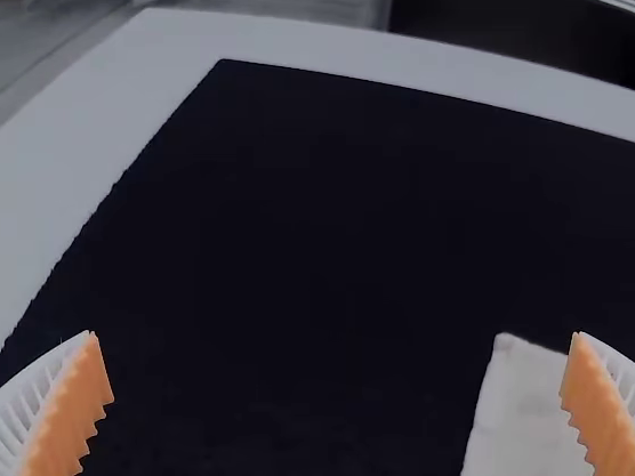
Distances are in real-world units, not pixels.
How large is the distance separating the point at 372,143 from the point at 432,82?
0.232 m

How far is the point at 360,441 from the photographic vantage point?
0.352 metres

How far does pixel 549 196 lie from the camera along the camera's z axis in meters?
0.599

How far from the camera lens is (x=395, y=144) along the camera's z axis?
64.6cm

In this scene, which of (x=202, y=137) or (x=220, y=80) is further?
(x=220, y=80)

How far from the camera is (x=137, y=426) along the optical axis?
1.124 ft

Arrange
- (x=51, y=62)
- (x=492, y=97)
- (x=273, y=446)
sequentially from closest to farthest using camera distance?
(x=273, y=446)
(x=492, y=97)
(x=51, y=62)

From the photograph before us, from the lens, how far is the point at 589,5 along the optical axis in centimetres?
136.5

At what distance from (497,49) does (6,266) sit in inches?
54.13

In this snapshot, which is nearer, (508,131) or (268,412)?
(268,412)

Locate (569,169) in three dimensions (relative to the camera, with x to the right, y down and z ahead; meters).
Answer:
(0.280, -0.078, 0.652)

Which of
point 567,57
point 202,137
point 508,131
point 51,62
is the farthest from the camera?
point 51,62

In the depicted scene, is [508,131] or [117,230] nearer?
[117,230]

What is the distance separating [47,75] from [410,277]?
8.449ft

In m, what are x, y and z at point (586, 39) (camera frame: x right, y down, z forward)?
(0.691, -0.520, 1.424)

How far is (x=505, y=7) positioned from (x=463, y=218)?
110.8 cm

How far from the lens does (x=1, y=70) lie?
2614 mm

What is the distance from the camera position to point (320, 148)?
62.1 cm

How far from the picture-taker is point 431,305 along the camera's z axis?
45.5cm

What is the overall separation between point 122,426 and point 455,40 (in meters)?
1.419

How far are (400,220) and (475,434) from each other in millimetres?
223

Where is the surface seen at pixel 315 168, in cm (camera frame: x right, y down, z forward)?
(-0.2, -6.5, 59.1)

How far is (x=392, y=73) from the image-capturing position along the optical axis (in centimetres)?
83.4
